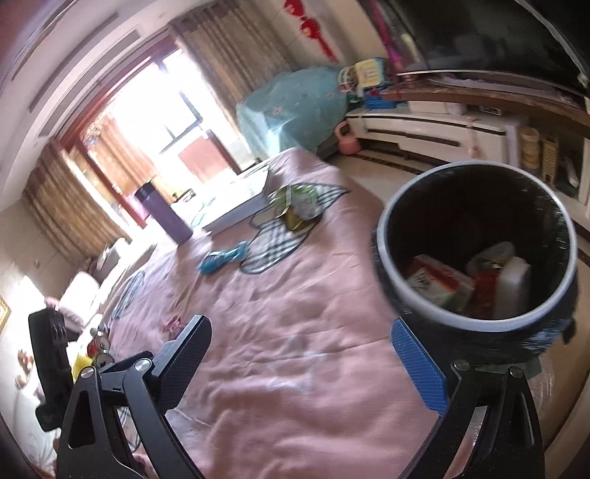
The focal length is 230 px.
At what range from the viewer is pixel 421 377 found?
7.2cm

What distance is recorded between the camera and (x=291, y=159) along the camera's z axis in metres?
0.558

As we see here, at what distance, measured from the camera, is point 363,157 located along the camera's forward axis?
1.480m

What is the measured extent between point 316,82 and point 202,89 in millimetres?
1358

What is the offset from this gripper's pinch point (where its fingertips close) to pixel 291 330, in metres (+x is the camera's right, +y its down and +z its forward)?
(-0.009, 0.038, 0.079)

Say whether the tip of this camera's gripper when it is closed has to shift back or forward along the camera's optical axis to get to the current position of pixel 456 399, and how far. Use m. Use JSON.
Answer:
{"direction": "back", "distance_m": 0.083}

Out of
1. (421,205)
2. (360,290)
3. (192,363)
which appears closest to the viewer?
(192,363)

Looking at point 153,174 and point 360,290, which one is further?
point 153,174

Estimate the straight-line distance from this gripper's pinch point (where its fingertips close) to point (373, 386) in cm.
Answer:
7.6

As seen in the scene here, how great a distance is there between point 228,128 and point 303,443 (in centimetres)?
268.1

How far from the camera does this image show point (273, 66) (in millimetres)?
1859

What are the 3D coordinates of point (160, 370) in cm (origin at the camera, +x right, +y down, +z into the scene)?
(-5.2, 4.4, 6.4)

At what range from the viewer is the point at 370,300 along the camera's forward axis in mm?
177

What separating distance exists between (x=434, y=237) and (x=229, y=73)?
8.407 ft

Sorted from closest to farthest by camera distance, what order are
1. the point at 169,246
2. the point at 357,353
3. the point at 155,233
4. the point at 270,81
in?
the point at 357,353 < the point at 169,246 < the point at 155,233 < the point at 270,81

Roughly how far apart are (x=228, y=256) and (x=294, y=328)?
19.6 centimetres

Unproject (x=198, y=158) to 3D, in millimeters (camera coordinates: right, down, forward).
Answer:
(-1665, -1547, 3257)

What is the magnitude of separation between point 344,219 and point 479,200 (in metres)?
0.179

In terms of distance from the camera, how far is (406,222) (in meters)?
0.225

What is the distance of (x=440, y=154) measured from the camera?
89.5cm

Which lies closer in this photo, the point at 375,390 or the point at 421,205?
the point at 375,390

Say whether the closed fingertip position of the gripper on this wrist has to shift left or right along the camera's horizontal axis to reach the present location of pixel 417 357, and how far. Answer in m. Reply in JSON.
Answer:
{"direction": "right", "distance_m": 0.047}

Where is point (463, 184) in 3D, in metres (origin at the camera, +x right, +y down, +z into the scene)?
(0.196, -0.081, 0.211)

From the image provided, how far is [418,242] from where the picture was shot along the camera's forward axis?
9.34 inches

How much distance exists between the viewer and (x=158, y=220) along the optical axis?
0.513 metres

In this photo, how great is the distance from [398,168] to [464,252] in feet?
3.649

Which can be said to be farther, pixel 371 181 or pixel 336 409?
pixel 371 181
